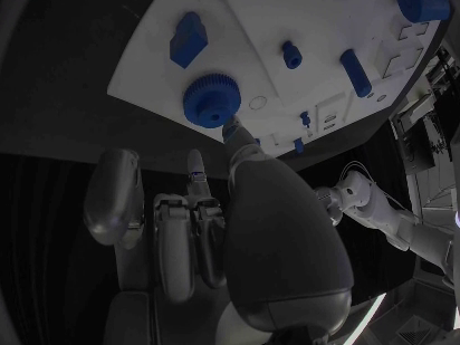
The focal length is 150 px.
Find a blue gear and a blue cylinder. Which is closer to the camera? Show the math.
Blue gear: at (212, 99), depth ≈ 13.1 cm
Blue cylinder: at (352, 66), depth ≈ 9.6 cm
Depths: 9.6 < 13.1
Answer: blue cylinder
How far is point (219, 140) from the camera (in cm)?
24.0
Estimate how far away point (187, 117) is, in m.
0.148
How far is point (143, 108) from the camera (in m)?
0.139
